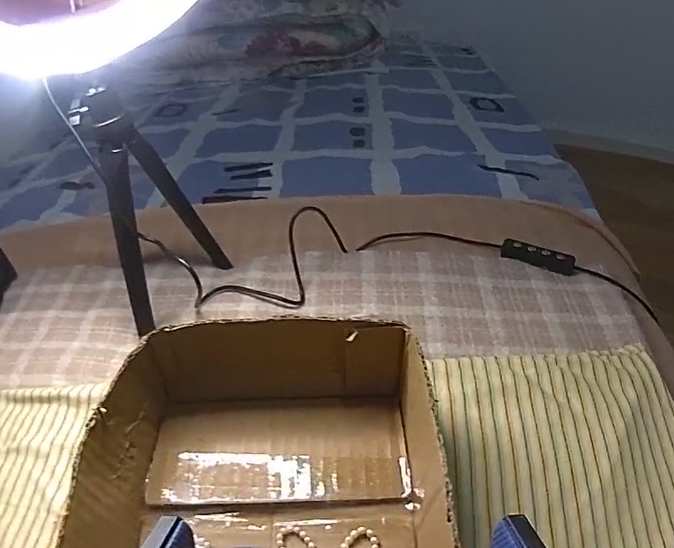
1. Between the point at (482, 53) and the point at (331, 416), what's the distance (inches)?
56.6 inches
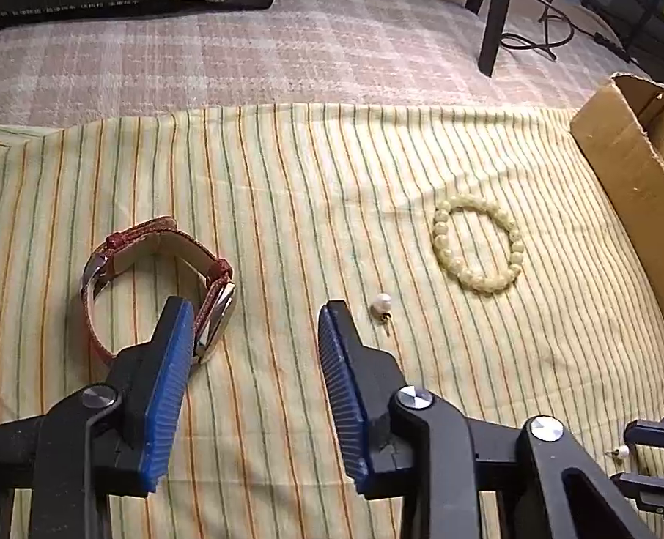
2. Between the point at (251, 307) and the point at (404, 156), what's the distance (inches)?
5.1 inches
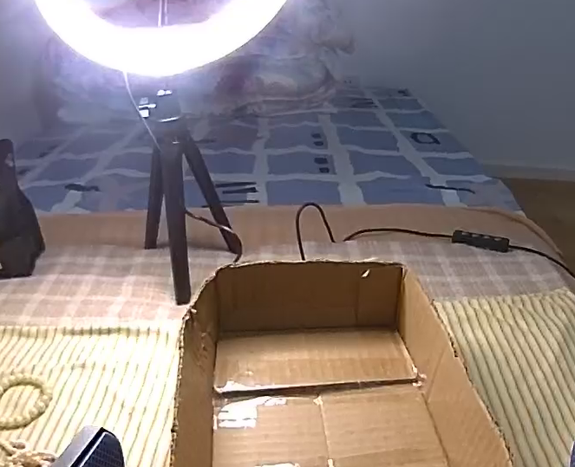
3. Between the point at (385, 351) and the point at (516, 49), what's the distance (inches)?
62.0 inches
